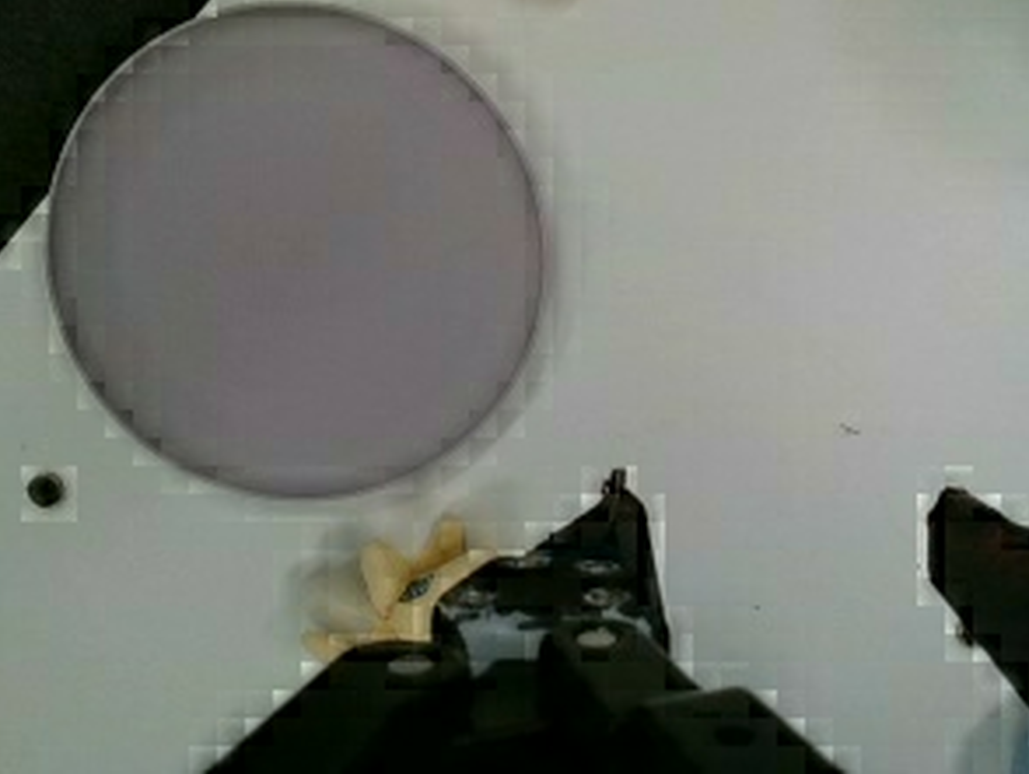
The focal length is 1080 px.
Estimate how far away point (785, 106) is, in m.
0.52
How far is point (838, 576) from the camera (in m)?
0.52
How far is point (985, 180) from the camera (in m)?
0.52
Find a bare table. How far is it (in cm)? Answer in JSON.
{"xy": [806, 285], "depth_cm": 51.9}
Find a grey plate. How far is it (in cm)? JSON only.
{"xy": [299, 250], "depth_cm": 50.3}
